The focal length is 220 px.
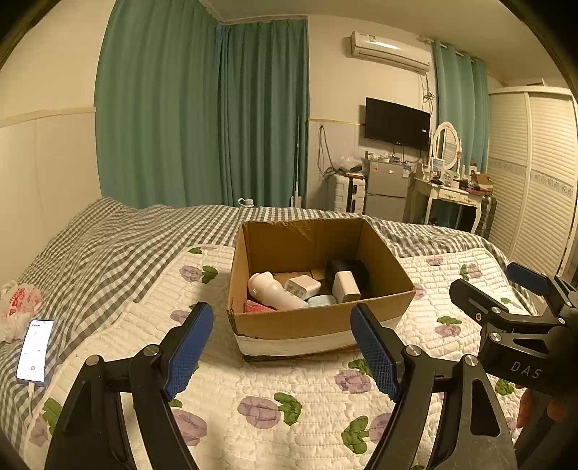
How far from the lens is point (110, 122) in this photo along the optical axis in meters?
0.716

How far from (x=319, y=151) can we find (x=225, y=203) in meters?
1.146

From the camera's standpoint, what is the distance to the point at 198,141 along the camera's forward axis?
1.663m

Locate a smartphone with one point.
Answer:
[35,350]

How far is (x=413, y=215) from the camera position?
6.611 ft

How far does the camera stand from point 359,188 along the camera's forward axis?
1.752 meters

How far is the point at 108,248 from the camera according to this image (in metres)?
0.341

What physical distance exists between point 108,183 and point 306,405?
1.159 meters

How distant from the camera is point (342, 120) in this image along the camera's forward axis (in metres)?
1.880

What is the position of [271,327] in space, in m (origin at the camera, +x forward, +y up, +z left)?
(0.217, -0.080, 0.009)

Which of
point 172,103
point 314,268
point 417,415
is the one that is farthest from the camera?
point 172,103

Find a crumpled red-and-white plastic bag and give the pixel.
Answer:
(20, 300)

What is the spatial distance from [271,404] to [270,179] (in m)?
2.239

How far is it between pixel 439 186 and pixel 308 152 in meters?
1.313

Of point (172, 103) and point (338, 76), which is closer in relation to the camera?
point (172, 103)

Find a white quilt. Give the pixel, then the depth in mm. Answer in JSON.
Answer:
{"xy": [289, 394], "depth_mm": 226}

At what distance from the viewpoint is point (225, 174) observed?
223.1 cm

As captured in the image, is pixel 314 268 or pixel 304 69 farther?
pixel 304 69

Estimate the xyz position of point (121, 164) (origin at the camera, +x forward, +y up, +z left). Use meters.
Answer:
(0.882, 0.433, 0.826)

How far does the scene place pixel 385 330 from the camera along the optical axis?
86 millimetres

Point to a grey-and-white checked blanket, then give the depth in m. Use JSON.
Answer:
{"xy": [119, 242], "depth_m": 0.363}
